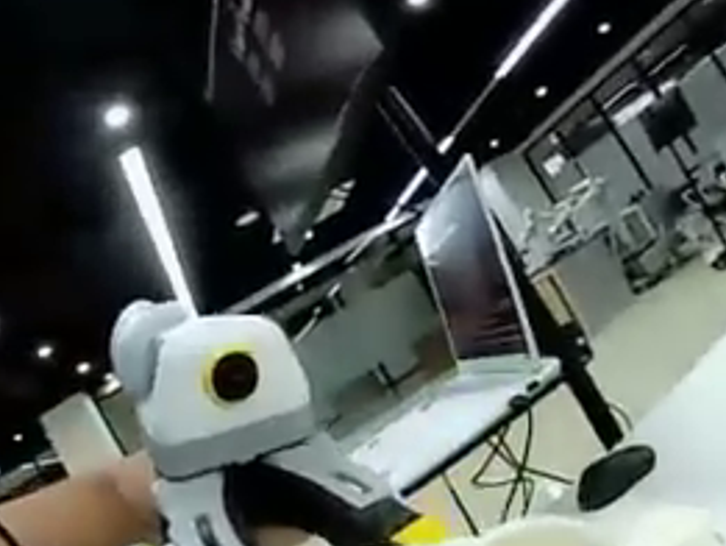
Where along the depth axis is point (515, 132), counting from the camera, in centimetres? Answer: ~545.1 centimetres.
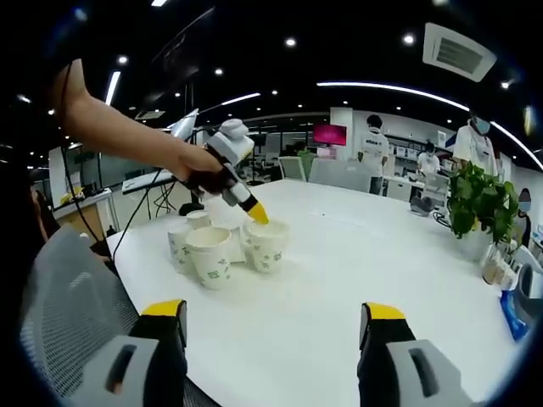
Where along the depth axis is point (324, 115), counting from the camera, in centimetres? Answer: ~444.9 centimetres.
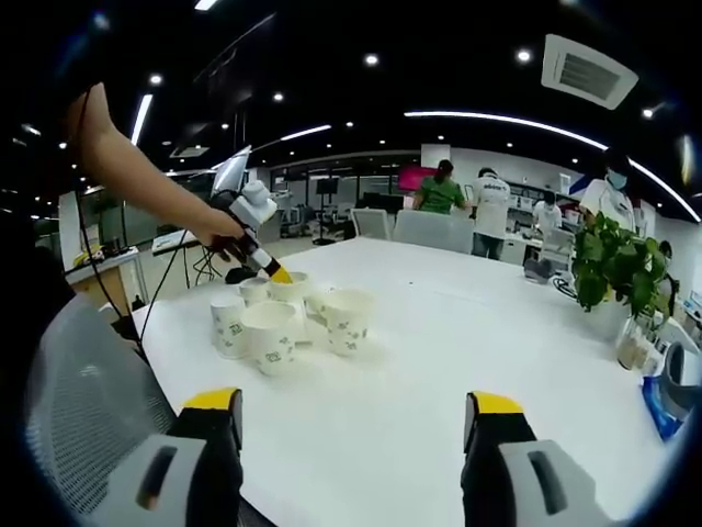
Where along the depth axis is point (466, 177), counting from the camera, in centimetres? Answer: ~411.3 centimetres.
